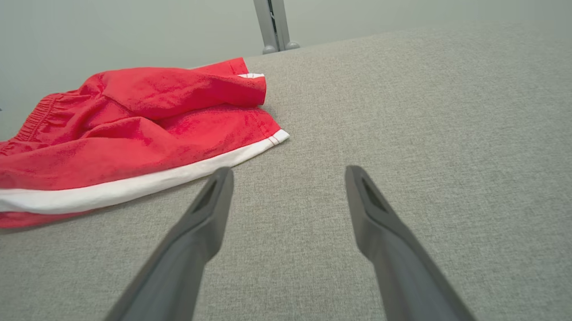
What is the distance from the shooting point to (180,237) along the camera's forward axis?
0.076 meters

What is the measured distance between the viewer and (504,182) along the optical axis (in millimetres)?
211

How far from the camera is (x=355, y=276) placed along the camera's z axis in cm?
18.6

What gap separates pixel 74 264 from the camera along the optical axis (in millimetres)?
224

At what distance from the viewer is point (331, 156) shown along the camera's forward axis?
252mm

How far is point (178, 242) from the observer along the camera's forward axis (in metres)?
0.075

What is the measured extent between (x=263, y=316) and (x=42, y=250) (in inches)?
8.18

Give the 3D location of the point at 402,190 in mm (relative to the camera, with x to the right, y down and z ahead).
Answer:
(89, 23, 220)

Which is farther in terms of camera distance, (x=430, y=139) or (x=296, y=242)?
(x=430, y=139)

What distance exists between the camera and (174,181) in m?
0.248

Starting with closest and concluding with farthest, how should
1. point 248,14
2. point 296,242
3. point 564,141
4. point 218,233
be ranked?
point 218,233 → point 296,242 → point 564,141 → point 248,14

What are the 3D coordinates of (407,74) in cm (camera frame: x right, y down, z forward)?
(14.0, -10.0, 32.6)

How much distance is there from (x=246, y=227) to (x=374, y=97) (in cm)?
19.3

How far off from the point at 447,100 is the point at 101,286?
34.5 cm

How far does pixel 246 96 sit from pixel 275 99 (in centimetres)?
5.9

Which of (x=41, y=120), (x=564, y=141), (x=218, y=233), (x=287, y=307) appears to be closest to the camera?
(x=218, y=233)

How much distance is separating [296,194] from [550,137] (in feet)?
0.704

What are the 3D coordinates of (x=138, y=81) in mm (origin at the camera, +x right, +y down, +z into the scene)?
(-158, -85, 294)

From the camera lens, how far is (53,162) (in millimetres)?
252

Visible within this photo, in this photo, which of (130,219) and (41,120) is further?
(41,120)

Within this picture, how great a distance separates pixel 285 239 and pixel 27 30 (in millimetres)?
1019

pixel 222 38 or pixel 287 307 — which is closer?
pixel 287 307

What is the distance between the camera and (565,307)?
0.518 feet
